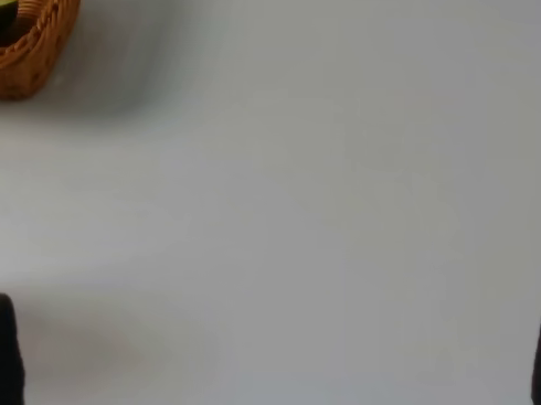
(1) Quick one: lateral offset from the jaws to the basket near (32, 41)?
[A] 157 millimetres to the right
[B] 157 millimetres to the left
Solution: B
